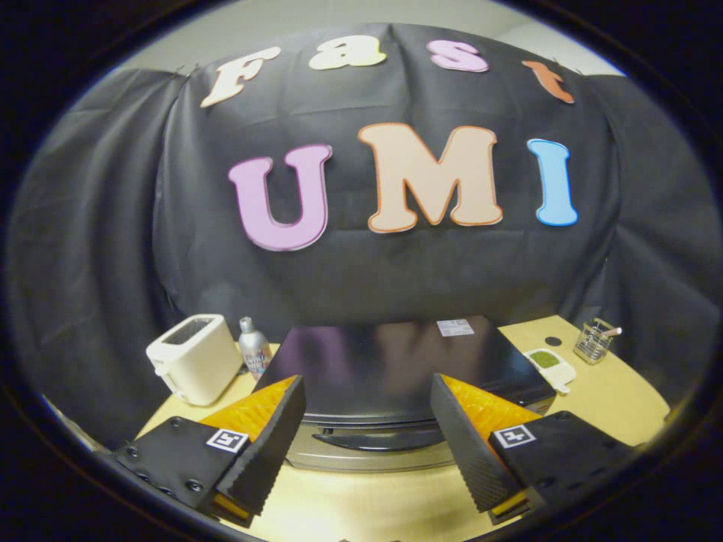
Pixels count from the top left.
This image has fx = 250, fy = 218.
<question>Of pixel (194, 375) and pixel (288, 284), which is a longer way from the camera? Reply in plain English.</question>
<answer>Pixel (288, 284) lies farther out.</answer>
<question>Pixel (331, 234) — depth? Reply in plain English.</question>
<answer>61.0 cm or so.</answer>
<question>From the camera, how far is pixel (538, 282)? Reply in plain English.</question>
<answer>Estimated at 60.1 cm.</answer>
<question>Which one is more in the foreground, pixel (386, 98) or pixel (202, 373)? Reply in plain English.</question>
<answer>pixel (202, 373)</answer>
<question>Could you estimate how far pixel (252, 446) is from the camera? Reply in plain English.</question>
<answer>6.0 cm or so.</answer>
